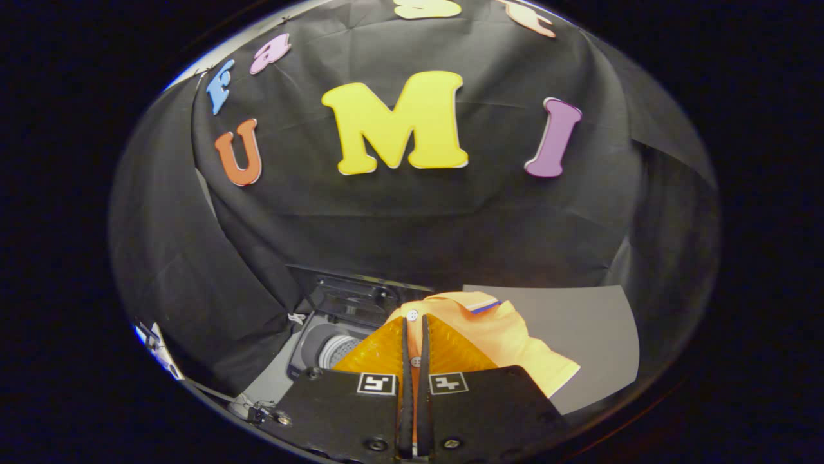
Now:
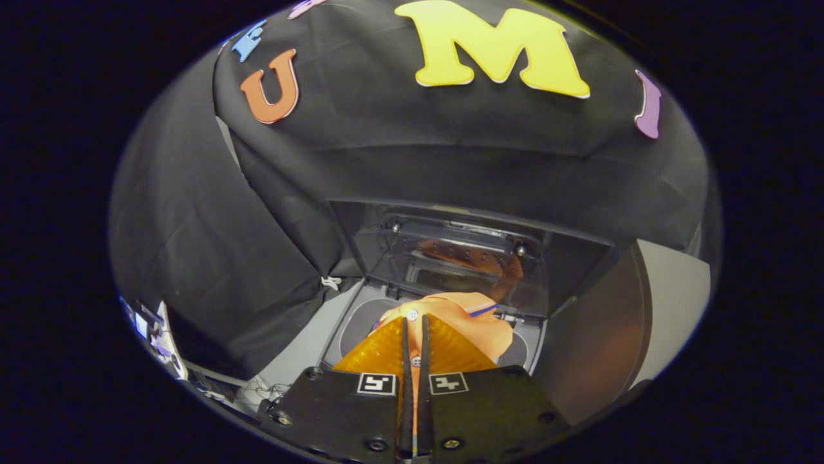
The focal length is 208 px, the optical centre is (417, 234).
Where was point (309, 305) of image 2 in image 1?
[279, 337]
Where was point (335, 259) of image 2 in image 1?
[298, 299]
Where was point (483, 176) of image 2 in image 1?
[395, 236]
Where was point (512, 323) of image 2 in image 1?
hidden
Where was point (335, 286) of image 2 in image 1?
[300, 321]
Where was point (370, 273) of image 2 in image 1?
[317, 307]
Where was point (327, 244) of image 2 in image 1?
[291, 287]
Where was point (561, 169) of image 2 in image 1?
[455, 226]
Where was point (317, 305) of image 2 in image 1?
[286, 336]
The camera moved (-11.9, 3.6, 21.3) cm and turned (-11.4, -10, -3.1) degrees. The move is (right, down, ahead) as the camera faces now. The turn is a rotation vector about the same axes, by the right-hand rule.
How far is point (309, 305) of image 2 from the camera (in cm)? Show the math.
Same point in image 1: (279, 337)
Lens distortion: too large to triangulate
Depth ≈ 120.4 cm
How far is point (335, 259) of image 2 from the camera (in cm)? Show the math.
Same point in image 1: (298, 299)
Lens distortion: too large to triangulate
Depth ≈ 120.5 cm
